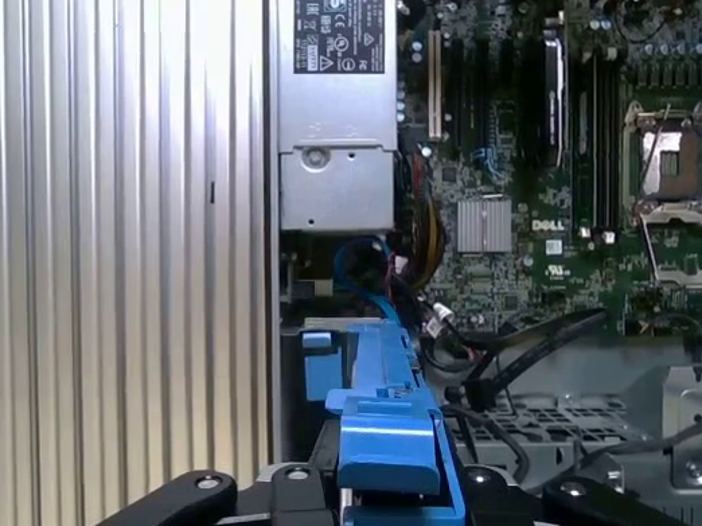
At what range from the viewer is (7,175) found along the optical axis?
1.487ft

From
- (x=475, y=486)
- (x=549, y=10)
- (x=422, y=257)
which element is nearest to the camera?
(x=475, y=486)

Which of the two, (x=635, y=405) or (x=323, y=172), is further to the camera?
(x=635, y=405)

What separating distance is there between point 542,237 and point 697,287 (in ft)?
0.454

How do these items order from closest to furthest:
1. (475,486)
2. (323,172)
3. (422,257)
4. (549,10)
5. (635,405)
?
(475,486), (323,172), (422,257), (635,405), (549,10)

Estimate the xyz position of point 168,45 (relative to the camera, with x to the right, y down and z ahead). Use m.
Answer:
(-0.157, -0.188, 0.456)

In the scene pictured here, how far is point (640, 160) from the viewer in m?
0.438

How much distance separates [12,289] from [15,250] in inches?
1.35

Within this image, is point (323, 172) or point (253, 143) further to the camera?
point (253, 143)

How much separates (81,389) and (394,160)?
13.72 inches

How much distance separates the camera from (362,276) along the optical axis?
0.378 metres

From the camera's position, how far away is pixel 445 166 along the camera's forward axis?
43.7cm

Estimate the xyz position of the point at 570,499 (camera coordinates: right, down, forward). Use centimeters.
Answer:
(4.5, 4.9, 10.9)

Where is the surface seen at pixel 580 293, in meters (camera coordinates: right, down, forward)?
(0.190, 0.026, 0.443)

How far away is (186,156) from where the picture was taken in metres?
0.457

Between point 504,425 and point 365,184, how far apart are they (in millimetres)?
226

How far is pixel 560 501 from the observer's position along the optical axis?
10.9 cm

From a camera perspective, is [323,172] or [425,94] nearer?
[323,172]

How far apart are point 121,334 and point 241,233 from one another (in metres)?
0.138

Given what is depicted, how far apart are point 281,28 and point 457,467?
252mm

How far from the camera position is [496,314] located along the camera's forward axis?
1.447 feet

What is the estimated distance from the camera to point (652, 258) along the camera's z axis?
17.35 inches

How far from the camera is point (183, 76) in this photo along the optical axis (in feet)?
1.499
